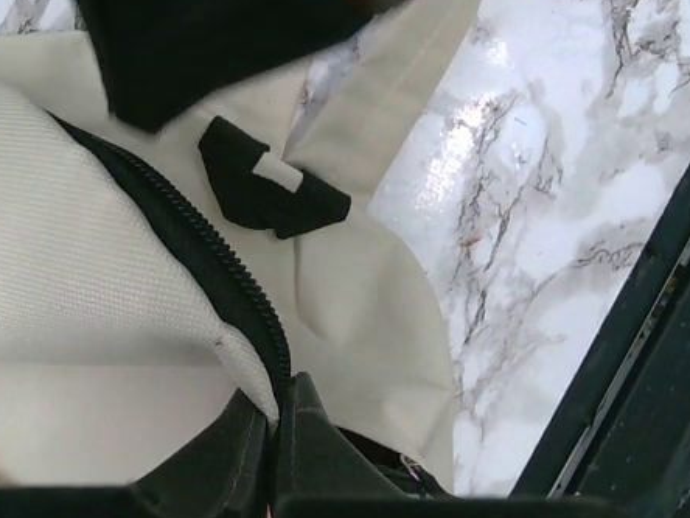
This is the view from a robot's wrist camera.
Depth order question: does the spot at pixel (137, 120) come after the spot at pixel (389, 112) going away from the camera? No.
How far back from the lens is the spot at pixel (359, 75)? 11.8 inches.
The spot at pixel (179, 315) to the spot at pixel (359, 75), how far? 8.3 inches.
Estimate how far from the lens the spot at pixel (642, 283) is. 13.8 inches.
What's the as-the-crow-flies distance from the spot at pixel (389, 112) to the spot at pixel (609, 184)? 5.1 inches.
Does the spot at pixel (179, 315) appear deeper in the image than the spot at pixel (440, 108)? No.
